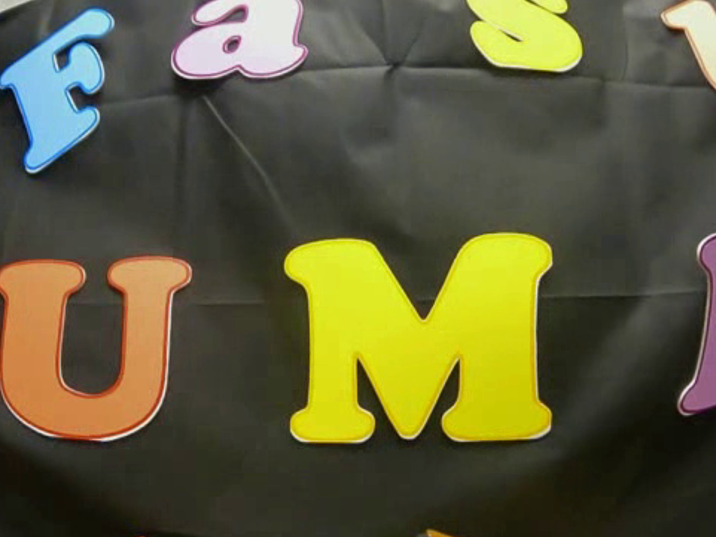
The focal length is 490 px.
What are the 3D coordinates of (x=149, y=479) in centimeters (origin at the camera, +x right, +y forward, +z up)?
(-24.6, 47.8, -28.6)

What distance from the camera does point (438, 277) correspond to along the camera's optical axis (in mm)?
541

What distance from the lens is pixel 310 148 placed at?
0.566 metres

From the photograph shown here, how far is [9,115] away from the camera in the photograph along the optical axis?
582 millimetres

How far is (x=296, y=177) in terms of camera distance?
55.9 centimetres

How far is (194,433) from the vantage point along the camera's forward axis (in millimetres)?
494

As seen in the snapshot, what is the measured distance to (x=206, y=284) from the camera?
1.739 feet

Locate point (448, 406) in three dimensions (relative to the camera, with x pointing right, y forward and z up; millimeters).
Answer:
(110, 527, -179)

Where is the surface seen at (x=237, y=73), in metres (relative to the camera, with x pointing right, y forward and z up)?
(-0.154, 0.594, 0.310)

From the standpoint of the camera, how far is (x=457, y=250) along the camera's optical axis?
0.545 metres

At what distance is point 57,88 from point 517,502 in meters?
0.954

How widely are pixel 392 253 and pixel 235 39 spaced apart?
428 mm

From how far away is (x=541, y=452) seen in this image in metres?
0.529

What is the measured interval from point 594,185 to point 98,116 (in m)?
0.690

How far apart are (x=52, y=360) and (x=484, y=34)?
2.485 ft

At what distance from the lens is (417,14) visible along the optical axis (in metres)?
0.588

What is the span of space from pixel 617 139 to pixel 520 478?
52.6 cm

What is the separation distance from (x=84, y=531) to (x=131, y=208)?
19.59 inches
